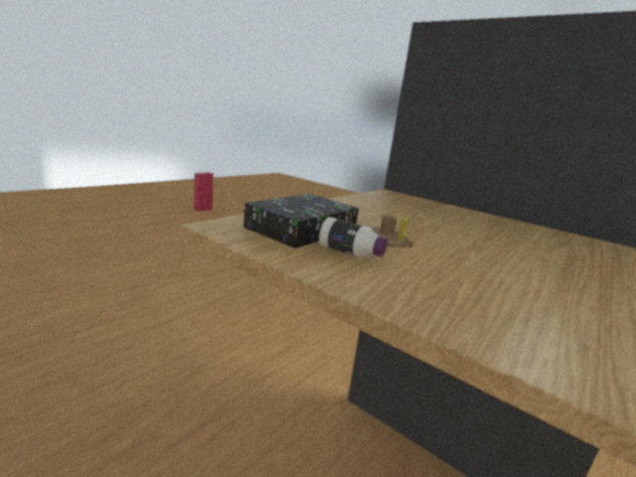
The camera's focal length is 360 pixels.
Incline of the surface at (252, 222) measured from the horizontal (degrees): 90
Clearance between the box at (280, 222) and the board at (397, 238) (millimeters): 16
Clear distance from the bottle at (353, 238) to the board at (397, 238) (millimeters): 51
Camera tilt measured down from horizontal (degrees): 19
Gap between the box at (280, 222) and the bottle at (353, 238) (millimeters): 15
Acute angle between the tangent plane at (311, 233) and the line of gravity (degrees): 0
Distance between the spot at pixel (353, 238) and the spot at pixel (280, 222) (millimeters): 124
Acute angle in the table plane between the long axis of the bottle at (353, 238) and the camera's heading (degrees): 63
